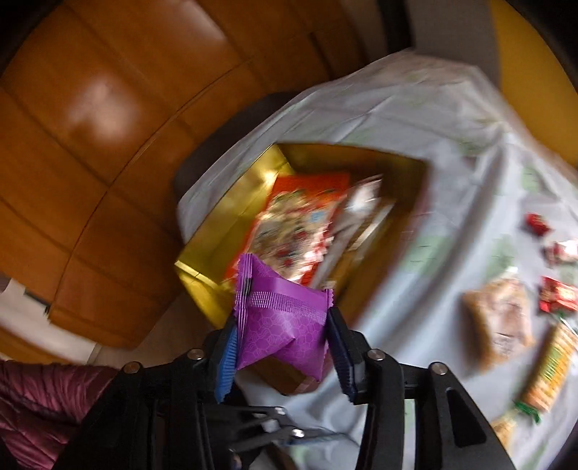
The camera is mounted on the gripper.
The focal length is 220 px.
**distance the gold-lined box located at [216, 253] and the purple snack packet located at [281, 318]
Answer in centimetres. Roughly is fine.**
28cm

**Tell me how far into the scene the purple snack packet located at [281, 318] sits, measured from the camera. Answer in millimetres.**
99mm

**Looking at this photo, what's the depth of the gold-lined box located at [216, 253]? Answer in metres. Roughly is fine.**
0.35m

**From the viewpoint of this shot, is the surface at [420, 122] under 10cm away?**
nope

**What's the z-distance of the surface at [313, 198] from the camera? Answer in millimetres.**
294mm

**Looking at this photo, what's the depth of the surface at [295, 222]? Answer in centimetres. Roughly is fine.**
28cm

